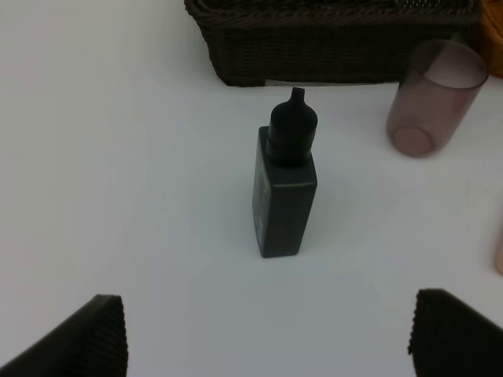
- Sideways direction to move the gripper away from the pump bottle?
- Left.
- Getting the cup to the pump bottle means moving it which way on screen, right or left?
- Left.
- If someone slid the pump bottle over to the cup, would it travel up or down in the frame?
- Up.
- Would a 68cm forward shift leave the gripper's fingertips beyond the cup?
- Yes.
